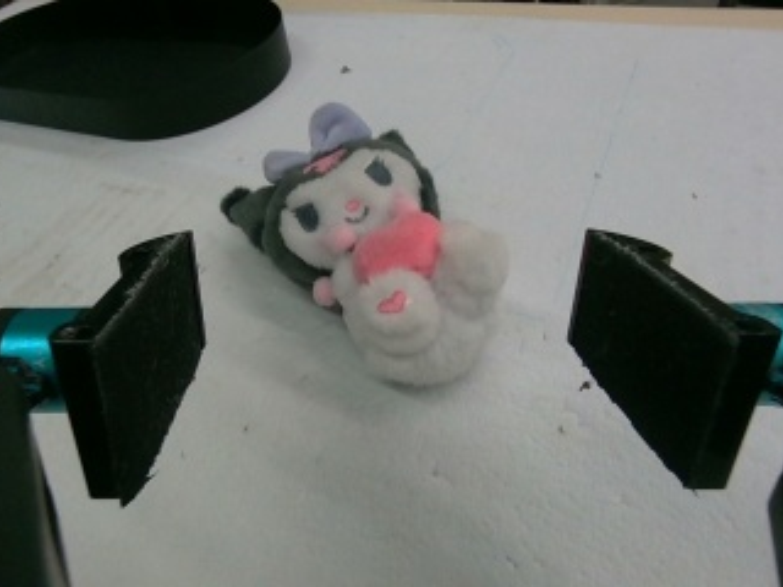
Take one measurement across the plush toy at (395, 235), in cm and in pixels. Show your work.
True size ≈ 5.9 cm
Edge pixels: (323, 306), (437, 195)
Apparent size = sqrt((437 - 323)^2 + (306 - 195)^2) = 159 px
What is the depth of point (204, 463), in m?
0.175
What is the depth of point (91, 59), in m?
0.444
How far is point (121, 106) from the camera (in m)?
0.320
